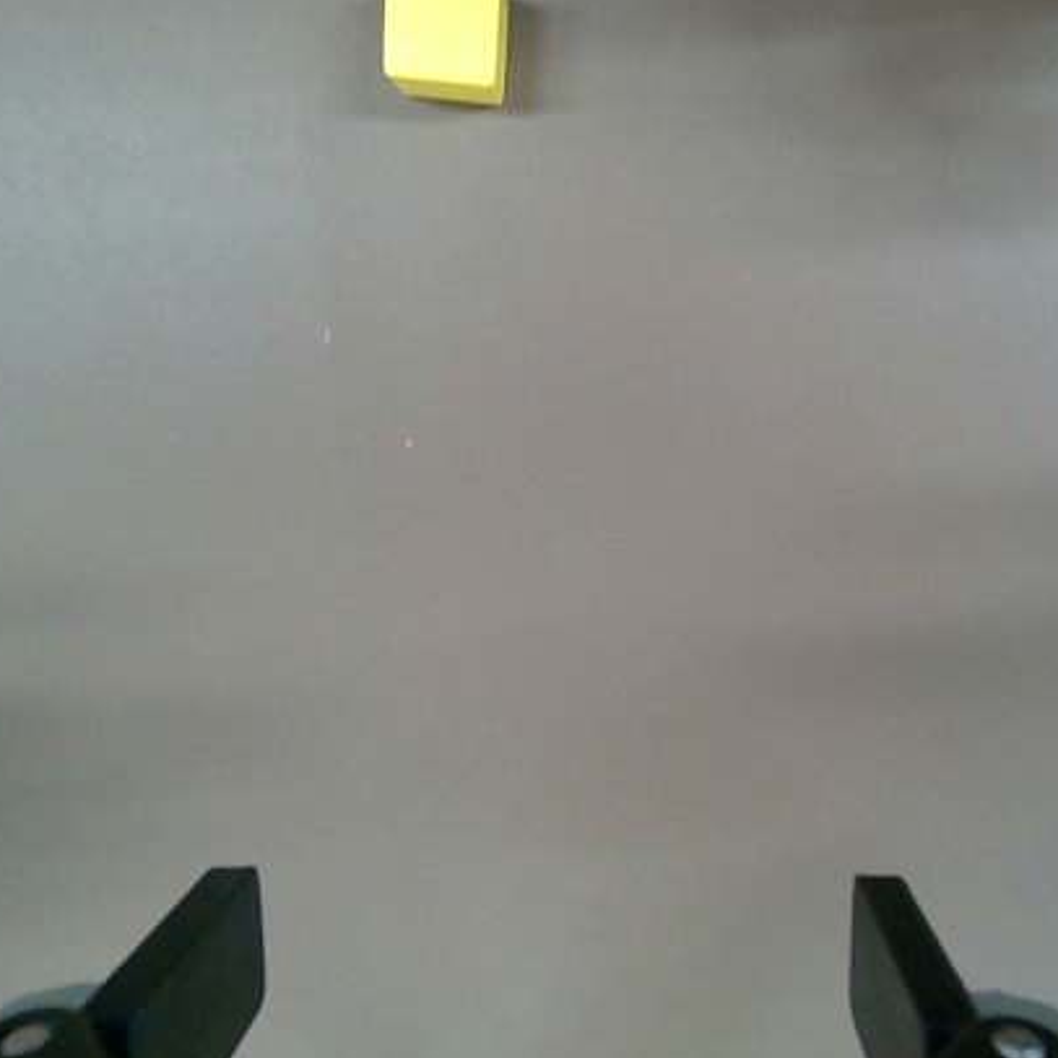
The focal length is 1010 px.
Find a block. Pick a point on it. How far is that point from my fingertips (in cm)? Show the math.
Where the fingertips would meet: pixel (566, 900), depth ~ 16.4 cm
Block: pixel (448, 27), depth ~ 43.3 cm
Forward = object depth - fingertip depth = 43.3 - 16.4 = 26.9 cm
Right of the fingertips ~ -6.9 cm
Down from the fingertips ~ -27.9 cm
Distance = sqrt(forward**2 + right**2 + down**2) = sqrt(26.9**2 + (-6.9)**2 + (-27.9)**2) = 39.4 cm
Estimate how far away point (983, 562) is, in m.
0.552
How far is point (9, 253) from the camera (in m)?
0.495
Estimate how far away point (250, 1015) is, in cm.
15.0
